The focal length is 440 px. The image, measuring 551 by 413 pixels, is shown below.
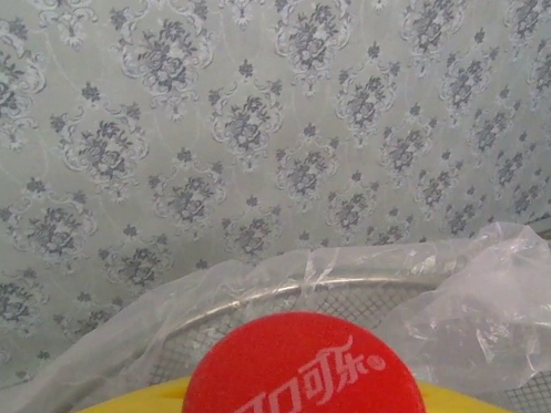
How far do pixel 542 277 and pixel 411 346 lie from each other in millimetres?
49

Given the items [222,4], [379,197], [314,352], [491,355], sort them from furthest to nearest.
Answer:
[379,197], [222,4], [491,355], [314,352]

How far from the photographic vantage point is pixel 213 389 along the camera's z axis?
0.060m

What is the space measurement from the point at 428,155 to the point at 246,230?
21.7 centimetres

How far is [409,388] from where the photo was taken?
62 millimetres

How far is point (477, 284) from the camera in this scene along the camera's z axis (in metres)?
0.140

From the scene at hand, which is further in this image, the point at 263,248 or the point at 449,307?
the point at 263,248

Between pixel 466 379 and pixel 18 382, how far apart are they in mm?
467

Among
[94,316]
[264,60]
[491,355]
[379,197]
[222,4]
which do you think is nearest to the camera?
[491,355]

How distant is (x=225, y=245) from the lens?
1.457 feet

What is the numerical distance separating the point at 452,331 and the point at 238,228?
0.317 meters

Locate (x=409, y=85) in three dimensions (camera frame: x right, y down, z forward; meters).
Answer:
(0.127, -0.114, 0.416)

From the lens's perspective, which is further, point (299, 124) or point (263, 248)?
point (263, 248)

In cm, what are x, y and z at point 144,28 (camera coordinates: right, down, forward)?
(-8.9, -12.1, 30.3)

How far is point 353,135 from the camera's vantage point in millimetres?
425

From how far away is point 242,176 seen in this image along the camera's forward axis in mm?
404

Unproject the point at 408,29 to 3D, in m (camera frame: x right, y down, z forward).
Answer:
(0.115, -0.153, 0.380)

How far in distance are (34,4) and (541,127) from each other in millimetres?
538

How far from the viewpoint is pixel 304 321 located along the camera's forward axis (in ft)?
0.228

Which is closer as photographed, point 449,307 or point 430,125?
point 449,307

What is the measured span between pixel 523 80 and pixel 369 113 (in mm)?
192

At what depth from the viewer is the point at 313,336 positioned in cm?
6.6

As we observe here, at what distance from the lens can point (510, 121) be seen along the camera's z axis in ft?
1.637
